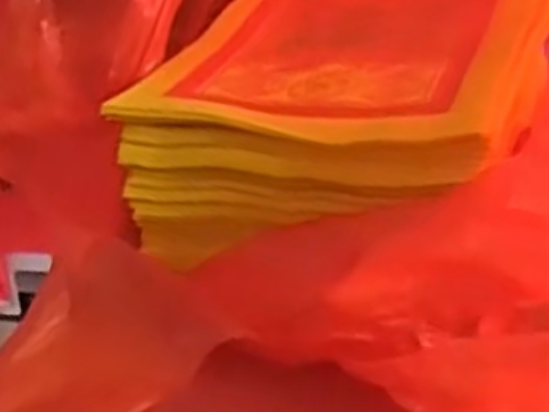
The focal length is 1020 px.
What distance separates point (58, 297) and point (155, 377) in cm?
10.3

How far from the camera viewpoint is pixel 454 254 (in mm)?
504

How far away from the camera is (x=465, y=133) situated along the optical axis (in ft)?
1.784

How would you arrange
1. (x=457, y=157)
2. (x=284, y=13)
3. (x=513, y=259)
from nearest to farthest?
(x=513, y=259)
(x=457, y=157)
(x=284, y=13)

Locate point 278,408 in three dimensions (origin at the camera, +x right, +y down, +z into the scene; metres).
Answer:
(0.002, 0.110, 0.554)

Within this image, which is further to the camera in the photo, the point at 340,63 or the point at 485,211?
the point at 340,63

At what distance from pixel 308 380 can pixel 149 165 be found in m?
0.169

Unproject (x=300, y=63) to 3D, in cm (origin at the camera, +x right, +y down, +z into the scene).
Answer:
(1.7, -9.3, 66.2)

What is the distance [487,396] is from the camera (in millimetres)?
485

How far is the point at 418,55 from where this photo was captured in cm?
64.5

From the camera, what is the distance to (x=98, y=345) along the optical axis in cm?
60.3

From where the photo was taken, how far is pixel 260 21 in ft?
2.382

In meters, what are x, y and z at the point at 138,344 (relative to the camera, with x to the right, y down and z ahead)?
(-0.079, 0.080, 0.595)

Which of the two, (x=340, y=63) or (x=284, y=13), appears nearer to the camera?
(x=340, y=63)

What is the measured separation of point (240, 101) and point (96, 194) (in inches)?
4.68

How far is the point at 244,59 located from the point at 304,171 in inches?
5.04

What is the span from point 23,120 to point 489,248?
33.1 cm

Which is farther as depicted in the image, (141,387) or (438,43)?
(438,43)

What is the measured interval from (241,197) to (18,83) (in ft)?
0.603

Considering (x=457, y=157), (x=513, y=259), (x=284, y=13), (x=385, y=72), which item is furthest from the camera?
(x=284, y=13)

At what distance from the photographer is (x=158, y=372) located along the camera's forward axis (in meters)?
0.582

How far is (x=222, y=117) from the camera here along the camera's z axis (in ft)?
1.946

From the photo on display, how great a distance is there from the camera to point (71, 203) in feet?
2.188
